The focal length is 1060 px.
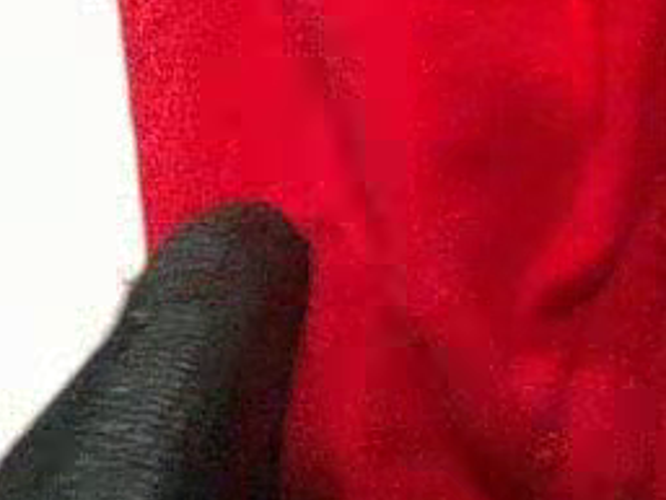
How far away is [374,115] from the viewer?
0.103 m

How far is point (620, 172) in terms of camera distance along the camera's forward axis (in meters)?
0.098

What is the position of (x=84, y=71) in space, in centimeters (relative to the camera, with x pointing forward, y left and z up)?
(18.4, 4.3, 3.1)

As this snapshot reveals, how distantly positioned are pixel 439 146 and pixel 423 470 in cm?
3.0

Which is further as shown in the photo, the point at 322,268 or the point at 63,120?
the point at 63,120

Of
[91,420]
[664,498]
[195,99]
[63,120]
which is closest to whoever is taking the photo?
[91,420]

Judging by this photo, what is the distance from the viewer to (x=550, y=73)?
0.332 feet

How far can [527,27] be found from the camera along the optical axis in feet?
0.337

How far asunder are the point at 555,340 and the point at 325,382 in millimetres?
22

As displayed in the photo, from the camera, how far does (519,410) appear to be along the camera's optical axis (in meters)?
0.093

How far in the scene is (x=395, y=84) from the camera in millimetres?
103

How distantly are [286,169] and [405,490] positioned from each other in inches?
1.63

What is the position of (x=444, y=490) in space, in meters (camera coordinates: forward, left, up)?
(0.093, -0.010, -0.021)

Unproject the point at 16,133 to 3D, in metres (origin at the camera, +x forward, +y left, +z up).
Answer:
(0.184, 0.054, 0.020)

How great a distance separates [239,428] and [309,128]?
0.050 meters

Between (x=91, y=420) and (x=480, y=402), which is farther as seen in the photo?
(x=480, y=402)

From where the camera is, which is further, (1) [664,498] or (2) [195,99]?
(2) [195,99]

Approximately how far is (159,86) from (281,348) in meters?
0.052

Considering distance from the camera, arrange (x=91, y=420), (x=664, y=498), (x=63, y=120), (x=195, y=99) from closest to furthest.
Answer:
(x=91, y=420), (x=664, y=498), (x=195, y=99), (x=63, y=120)

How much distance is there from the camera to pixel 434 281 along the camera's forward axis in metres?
0.096

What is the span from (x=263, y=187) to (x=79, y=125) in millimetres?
67

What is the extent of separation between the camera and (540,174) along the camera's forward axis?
0.100 metres

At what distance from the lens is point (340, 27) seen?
0.354 feet
